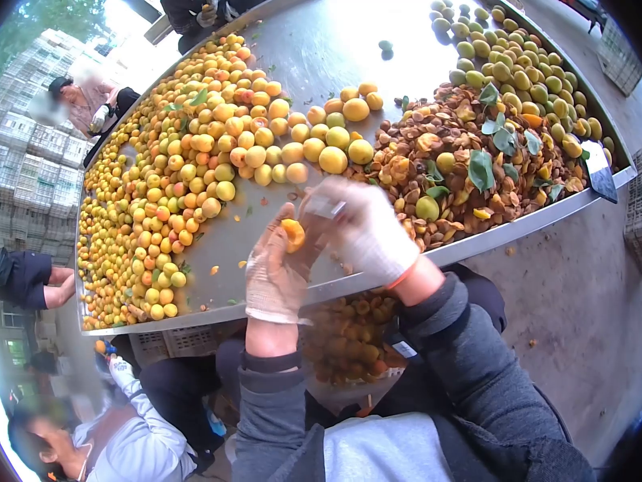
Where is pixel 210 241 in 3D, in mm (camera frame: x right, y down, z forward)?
(-259, 2, 543)

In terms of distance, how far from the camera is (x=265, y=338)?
0.263 m

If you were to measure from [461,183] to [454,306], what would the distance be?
0.205 meters

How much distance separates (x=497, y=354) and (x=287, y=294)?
0.252 meters

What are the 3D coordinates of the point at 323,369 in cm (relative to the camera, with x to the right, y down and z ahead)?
(0.9, 35.3, 61.5)

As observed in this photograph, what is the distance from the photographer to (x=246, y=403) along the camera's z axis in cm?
25.0

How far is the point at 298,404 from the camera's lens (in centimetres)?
27.5

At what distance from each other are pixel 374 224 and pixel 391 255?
1.29 inches

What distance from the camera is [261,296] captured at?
254 mm

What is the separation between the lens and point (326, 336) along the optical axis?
0.631 meters

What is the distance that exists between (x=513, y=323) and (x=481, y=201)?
2.135 ft

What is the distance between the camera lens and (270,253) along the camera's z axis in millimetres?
270

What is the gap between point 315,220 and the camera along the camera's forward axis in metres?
0.235

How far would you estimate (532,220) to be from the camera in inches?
12.41

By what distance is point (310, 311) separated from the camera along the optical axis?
695mm

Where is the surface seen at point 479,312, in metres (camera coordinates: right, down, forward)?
(0.187, 0.083, 0.238)

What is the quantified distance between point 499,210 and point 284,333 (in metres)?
0.345
